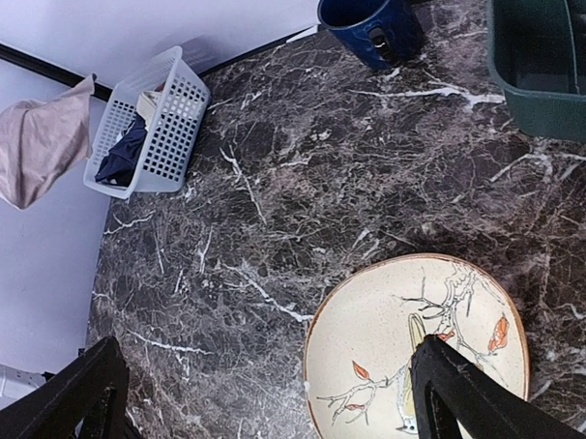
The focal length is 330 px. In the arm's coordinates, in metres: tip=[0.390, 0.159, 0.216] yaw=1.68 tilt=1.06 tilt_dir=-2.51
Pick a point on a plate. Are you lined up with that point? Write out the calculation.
Plate: at (367, 328)
Spot straight below the gripper: (433, 344)
Error right in the image ≈ -0.055 m
Error up in the image ≈ 0.020 m
Image right, in the arm's axes = (cos(yaw), sin(yaw)) = (cos(1.68), sin(1.68)) = (-0.109, 0.994)
Image up, in the arm's axes = (-sin(yaw), cos(yaw)) = (-0.994, -0.109)
Move = error right × image right + error up × image up = -0.055 × (-0.109, 0.994) + 0.020 × (-0.994, -0.109) = (-0.014, -0.057) m
New position = tip + move = (0.390, 0.159) + (-0.014, -0.057) = (0.376, 0.102) m
Length of the move = √((-0.014)² + (-0.057)²) = 0.059 m
Lined up (within 0.02 m)? 0.059 ≥ 0.02, so no
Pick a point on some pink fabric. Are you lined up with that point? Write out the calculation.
Pink fabric: at (39, 138)
Spot straight below the gripper: (433, 344)
Error right in the image ≈ -0.364 m
Error up in the image ≈ 0.245 m
Image right, in the arm's axes = (cos(yaw), sin(yaw)) = (cos(1.68), sin(1.68)) = (-0.109, 0.994)
Image up, in the arm's axes = (-sin(yaw), cos(yaw)) = (-0.994, -0.109)
Move = error right × image right + error up × image up = -0.364 × (-0.109, 0.994) + 0.245 × (-0.994, -0.109) = (-0.204, -0.389) m
New position = tip + move = (0.390, 0.159) + (-0.204, -0.389) = (0.186, -0.230) m
Length of the move = √((-0.204)² + (-0.389)²) = 0.439 m
Lined up (within 0.02 m)? 0.439 ≥ 0.02, so no
